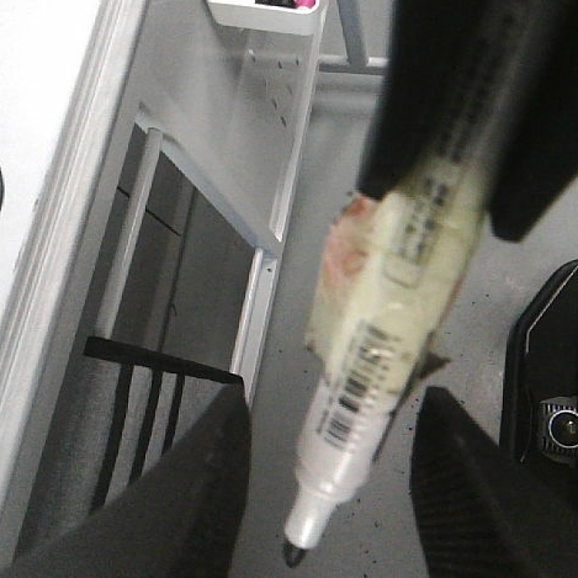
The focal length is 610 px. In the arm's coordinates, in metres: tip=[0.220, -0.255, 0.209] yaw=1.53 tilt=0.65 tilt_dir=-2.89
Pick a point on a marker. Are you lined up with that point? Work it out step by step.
Marker: pixel (371, 356)
Spot straight below the gripper: (331, 430)
Error right in the image ≈ 0.011 m
Error up in the image ≈ 0.011 m
Image right, in the arm's axes = (cos(yaw), sin(yaw)) = (cos(1.53), sin(1.53)) = (0.041, 0.999)
Image up, in the arm's axes = (-sin(yaw), cos(yaw)) = (-0.999, 0.041)
Move = error right × image right + error up × image up = 0.011 × (0.041, 0.999) + 0.011 × (-0.999, 0.041) = (-0.011, 0.011) m
Goal = tip + move = (0.220, -0.255) + (-0.011, 0.011) = (0.209, -0.244) m
Length of the move = √((-0.011)² + 0.011²) = 0.016 m
Lined up (within 0.02 m)? 0.016 < 0.02, so yes
